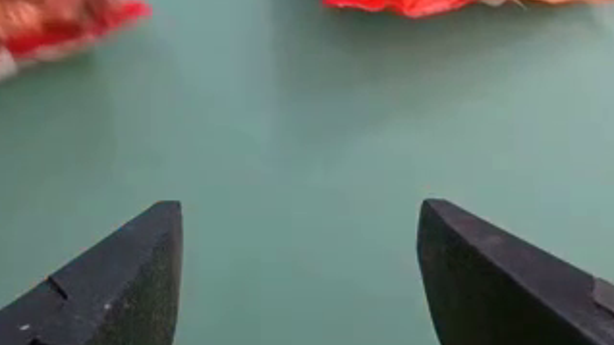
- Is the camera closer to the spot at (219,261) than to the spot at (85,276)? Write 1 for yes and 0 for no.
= 0
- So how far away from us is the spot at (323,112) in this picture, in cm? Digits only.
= 21.4
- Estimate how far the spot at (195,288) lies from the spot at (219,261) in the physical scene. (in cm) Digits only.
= 1.0
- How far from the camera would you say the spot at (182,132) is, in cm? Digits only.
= 20.3
